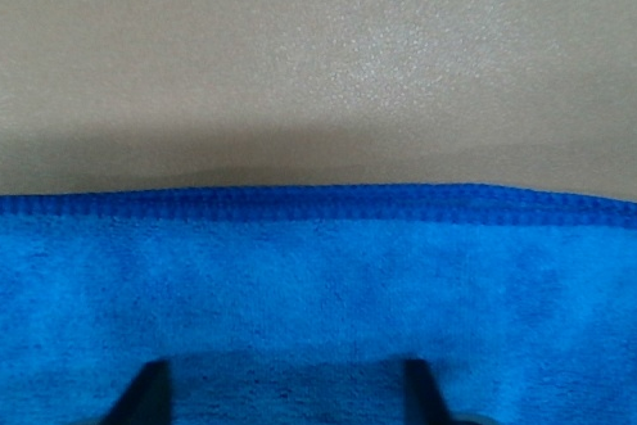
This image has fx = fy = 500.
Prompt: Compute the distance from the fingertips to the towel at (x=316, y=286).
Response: 41 mm

